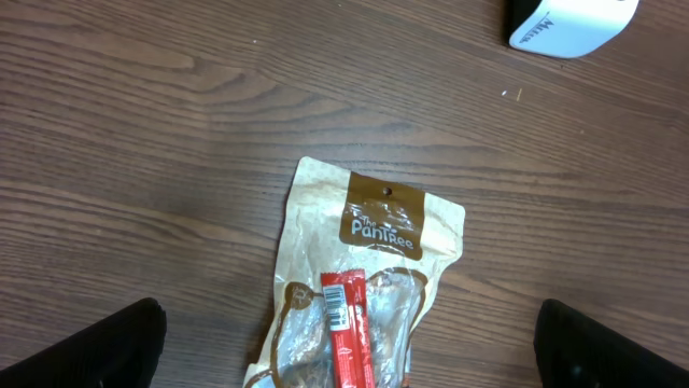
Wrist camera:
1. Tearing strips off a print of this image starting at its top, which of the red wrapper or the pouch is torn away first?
The pouch
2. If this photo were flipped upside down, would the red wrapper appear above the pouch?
Yes
